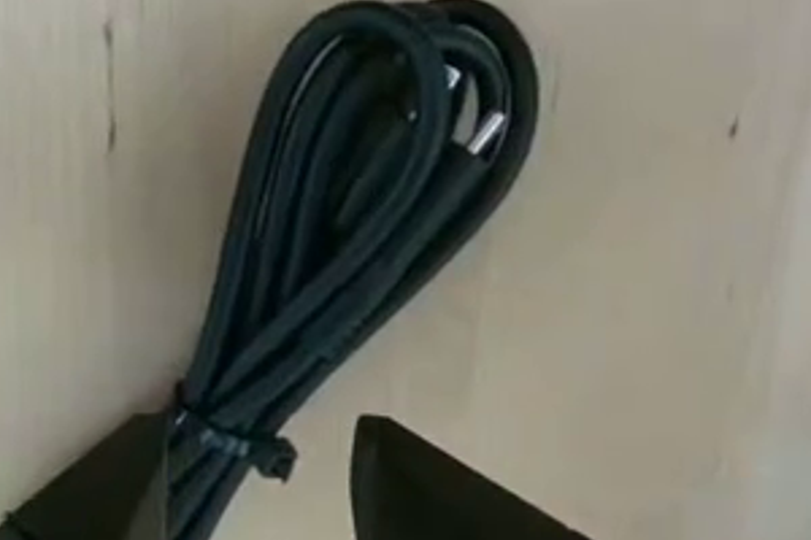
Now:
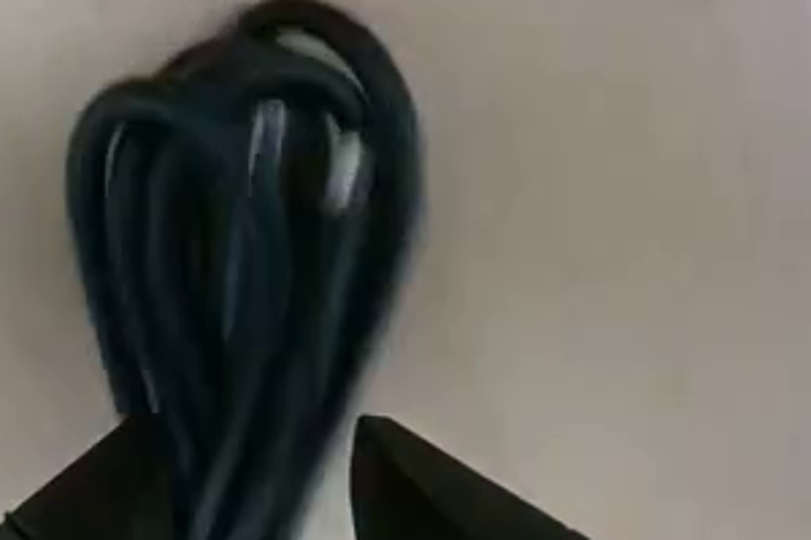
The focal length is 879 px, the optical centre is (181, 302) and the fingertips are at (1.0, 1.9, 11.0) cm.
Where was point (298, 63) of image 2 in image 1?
[470, 48]
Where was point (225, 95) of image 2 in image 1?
[434, 43]
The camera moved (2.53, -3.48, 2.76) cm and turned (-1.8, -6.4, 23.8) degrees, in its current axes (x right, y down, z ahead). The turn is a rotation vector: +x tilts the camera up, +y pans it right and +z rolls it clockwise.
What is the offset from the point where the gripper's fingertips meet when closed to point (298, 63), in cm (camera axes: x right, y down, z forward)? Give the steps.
In image 1: (470, 48)
Lens distortion: small
Without the rotation = (470, 48) rotated by (1.8, 6.4, -23.8) degrees = (443, -112)
Disparity in y = -112 - 63 = -175 px
Pixels from centre = -112 - 302 = -414 px
Depth = (focal length · move down - pixels from centre · move ahead) / disparity = (879 · (-3.48) - (-414) · 2.76) / (-175) = (-3058.92 - (-1142.64)) / (-175) = -1916.28 / (-175) = 11.0 cm
Right of the camera = (x - centre x) · depth / focal length = (298 - 181) · 11.0 / 879 = 1.5 cm
Down from the camera = (y - centre y) · depth / focal length = (63 - 302) · 11.0 / 879 = -3.0 cm
From the fingertips = (right, down, depth) - fingertips = (1.5, -3.0, 11.0) - (1.0, 1.9, 11.0) = (0.5, -4.9, 0.0) cm
Between the fingers? no
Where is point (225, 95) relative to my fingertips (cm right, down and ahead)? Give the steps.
In image 1: (434, 43)
Lens distortion: small
Without the rotation = (434, 43) rotated by (1.8, 6.4, -23.8) degrees = (405, -100)
Disparity in y = -100 - 95 = -195 px
Pixels from centre = -100 - 302 = -402 px
Depth = (focal length · move down - pixels from centre · move ahead) / disparity = (879 · (-3.48) - (-402) · 2.76) / (-195) = (-3058.92 - (-1109.52)) / (-195) = -1949.4 / (-195) = 10.0 cm
Right of the camera = (x - centre x) · depth / focal length = (225 - 181) · 10.0 / 879 = 0.5 cm
Down from the camera = (y - centre y) · depth / focal length = (95 - 302) · 10.0 / 879 = -2.4 cm
From the fingertips = (right, down, depth) - fingertips = (0.5, -2.4, 10.0) - (1.0, 1.9, 11.0) = (-0.5, -4.3, -1.0) cm
Between the fingers? no
